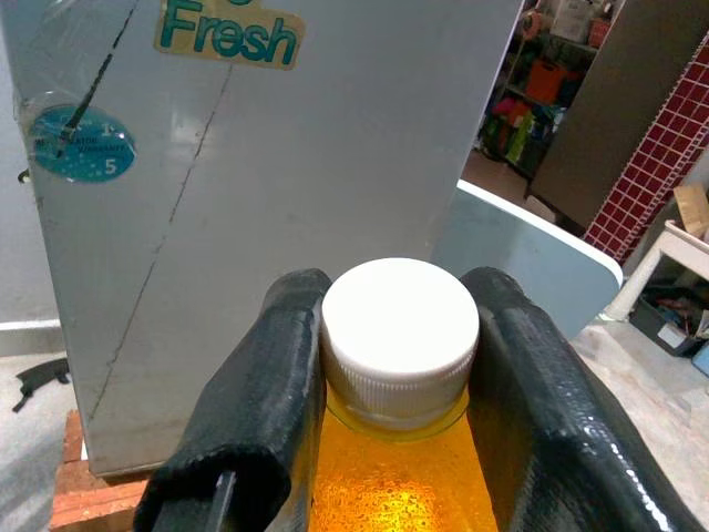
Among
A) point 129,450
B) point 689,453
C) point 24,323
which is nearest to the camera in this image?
point 129,450

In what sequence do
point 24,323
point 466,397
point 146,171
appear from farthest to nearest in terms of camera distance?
point 24,323, point 146,171, point 466,397

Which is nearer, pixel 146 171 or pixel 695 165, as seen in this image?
pixel 146 171

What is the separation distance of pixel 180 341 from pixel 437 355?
492 millimetres

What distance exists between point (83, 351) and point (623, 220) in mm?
1742

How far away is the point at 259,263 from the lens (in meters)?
0.483

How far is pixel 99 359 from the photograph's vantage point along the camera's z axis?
0.490m

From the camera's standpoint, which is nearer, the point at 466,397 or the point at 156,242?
the point at 466,397

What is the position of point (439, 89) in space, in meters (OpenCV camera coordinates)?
(0.086, -0.176, 0.445)

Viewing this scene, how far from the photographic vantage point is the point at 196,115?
14.54 inches

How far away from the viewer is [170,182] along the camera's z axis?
0.396 metres

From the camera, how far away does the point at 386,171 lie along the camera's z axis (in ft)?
1.570

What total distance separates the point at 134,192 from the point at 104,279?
0.101m

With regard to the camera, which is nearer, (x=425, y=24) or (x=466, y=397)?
(x=466, y=397)

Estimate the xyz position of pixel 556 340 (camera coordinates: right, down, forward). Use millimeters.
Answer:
(30, 11, 66)

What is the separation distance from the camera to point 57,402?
0.914m

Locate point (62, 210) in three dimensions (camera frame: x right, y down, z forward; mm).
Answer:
(-249, -47, 381)

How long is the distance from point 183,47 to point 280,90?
8.2 centimetres

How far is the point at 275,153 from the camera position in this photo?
0.416 metres

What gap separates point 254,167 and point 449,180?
232mm

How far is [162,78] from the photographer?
0.344 meters

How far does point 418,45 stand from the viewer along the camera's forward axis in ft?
1.338

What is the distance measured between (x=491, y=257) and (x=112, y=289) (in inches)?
20.39
